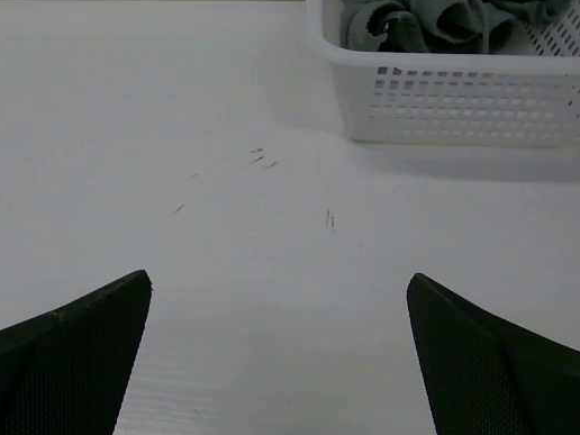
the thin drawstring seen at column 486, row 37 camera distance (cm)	41.7
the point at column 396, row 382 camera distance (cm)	25.3
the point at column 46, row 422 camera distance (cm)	8.9
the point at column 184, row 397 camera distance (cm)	25.1
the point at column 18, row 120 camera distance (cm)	41.4
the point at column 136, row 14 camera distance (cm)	54.3
